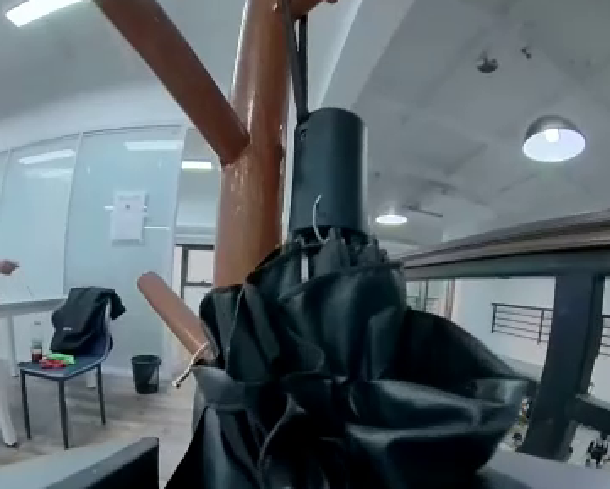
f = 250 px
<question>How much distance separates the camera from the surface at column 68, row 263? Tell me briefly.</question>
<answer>About 6.4 ft from the camera.</answer>
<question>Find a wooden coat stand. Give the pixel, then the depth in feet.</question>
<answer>column 259, row 107, 0.4 ft</answer>
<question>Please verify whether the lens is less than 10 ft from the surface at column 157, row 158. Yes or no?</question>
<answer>Yes.</answer>
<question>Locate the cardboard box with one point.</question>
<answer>I can't see the cardboard box here.</answer>
